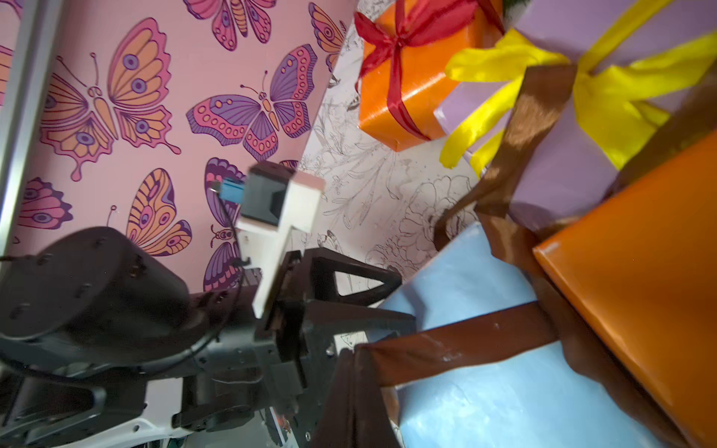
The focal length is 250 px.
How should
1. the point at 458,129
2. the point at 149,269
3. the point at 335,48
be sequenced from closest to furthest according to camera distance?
the point at 149,269
the point at 458,129
the point at 335,48

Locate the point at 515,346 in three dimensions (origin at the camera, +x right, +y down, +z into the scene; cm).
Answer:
(8.2, 5.9, 12.6)

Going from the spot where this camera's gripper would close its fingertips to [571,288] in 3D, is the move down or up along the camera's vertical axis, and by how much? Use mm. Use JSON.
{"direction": "up", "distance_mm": 23}

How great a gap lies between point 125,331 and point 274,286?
80mm

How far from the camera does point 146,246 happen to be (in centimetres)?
50.3

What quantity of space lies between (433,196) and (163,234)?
531 millimetres

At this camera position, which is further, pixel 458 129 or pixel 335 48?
pixel 335 48

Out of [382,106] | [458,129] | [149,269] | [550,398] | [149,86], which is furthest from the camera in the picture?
[149,86]

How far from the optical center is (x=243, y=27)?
0.478 metres

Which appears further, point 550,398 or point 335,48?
point 335,48

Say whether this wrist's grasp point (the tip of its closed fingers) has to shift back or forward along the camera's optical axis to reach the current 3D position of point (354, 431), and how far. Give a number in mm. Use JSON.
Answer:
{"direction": "back", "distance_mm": 33}

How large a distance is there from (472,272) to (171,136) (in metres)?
0.543

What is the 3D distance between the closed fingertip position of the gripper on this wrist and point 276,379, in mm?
86

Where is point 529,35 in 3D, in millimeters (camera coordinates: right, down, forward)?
(122, -118, 173)

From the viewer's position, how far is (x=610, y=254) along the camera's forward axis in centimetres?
10.1

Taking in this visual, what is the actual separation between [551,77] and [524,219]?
0.229 feet

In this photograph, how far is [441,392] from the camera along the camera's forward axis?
158mm

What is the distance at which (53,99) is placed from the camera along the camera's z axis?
374mm

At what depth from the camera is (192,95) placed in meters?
0.467

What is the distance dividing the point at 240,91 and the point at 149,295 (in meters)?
0.478

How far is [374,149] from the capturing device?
0.379 m

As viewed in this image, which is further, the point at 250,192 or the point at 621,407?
the point at 250,192

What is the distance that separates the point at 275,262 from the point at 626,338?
16.5cm

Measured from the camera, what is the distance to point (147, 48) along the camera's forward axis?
0.413 metres

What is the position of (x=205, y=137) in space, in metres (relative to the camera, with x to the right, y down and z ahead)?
(-0.291, -0.152, 0.500)

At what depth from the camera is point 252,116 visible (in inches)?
21.18

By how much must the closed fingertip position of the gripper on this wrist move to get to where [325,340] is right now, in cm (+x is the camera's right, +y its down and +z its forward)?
(-1.7, 1.8, 5.8)
